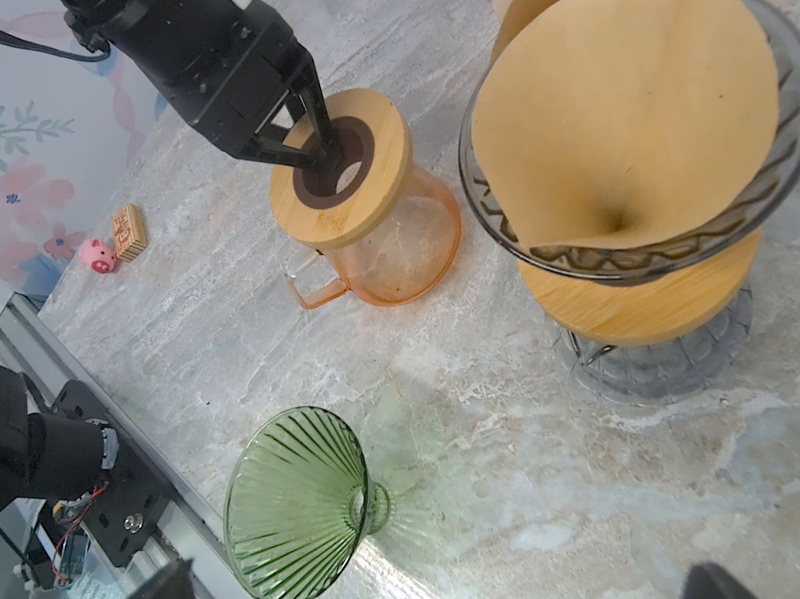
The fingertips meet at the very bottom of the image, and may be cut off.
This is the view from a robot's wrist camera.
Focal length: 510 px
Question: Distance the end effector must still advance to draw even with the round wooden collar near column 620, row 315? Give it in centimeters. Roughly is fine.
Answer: 12

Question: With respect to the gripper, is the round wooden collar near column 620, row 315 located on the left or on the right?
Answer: right

